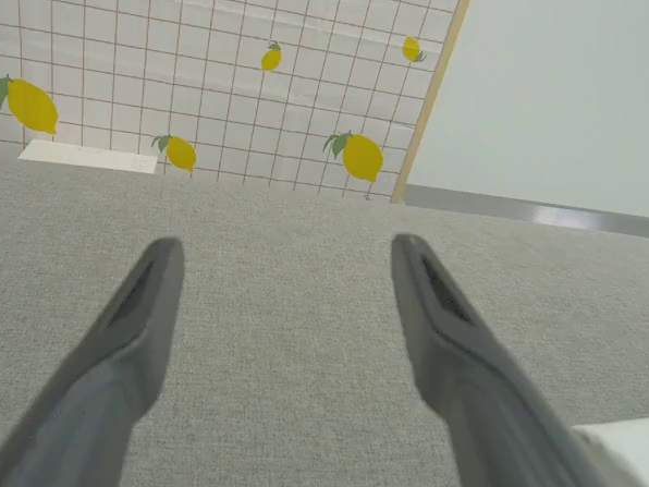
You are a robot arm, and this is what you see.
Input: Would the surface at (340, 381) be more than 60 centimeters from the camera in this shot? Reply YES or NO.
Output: NO.
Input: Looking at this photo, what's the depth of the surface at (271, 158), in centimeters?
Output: Roughly 99.5 centimeters.
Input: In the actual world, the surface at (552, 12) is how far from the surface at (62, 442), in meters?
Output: 1.244 meters
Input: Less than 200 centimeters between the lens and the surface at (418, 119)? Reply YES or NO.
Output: YES.
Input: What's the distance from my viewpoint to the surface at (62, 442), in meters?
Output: That's 0.066 meters.
